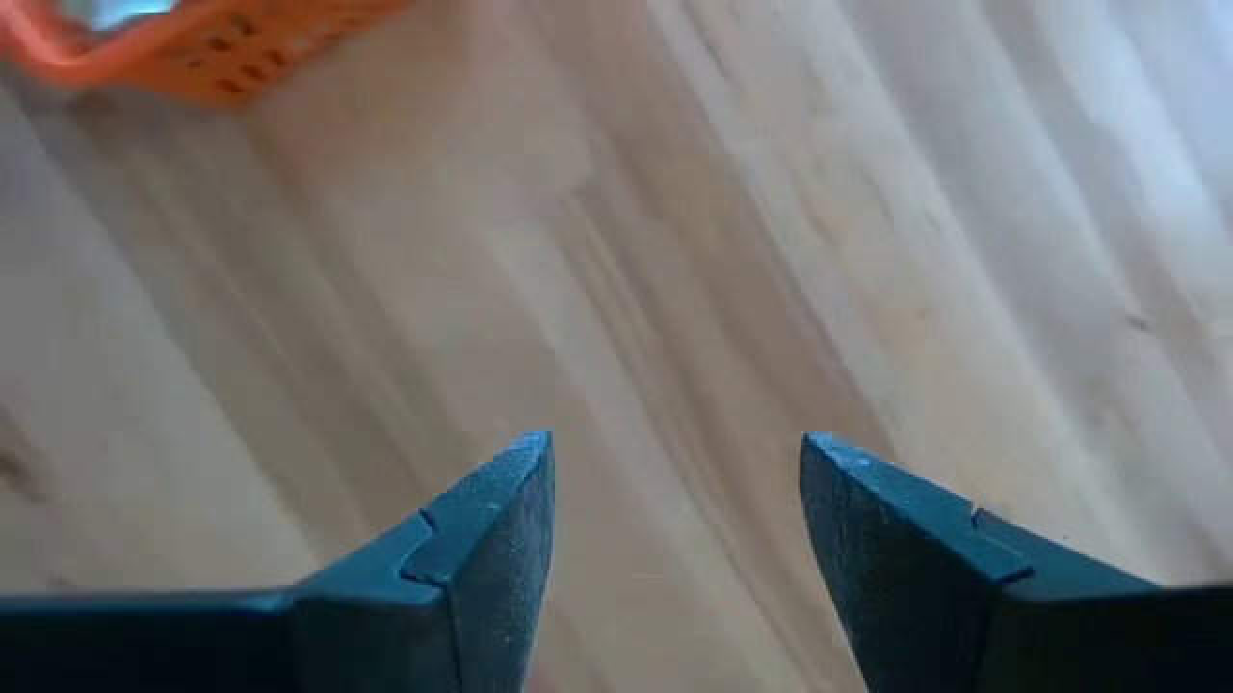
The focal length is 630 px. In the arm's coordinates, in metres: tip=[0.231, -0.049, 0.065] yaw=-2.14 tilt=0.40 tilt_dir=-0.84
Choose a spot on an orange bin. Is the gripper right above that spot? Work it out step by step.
Orange bin: at (203, 54)
Going straight down, the gripper lands at: (632, 417)
Error right in the picture: about -0.102 m
Error up in the picture: about 0.083 m
Picture right, in the arm's axes = (cos(yaw), sin(yaw)) = (cos(-2.14), sin(-2.14)) = (-0.539, -0.842)
Picture up, in the arm's axes = (-sin(yaw), cos(yaw)) = (0.842, -0.539)
Move = error right * picture right + error up * picture up = -0.102 * (-0.539, -0.842) + 0.083 * (0.842, -0.539) = (0.125, 0.041) m
New position = tip + move = (0.231, -0.049) + (0.125, 0.041) = (0.356, -0.008) m
Length of the move = sqrt(0.125^2 + 0.041^2) = 0.132 m
Lined up (within 0.02 m)? 0.132 >= 0.02, so no
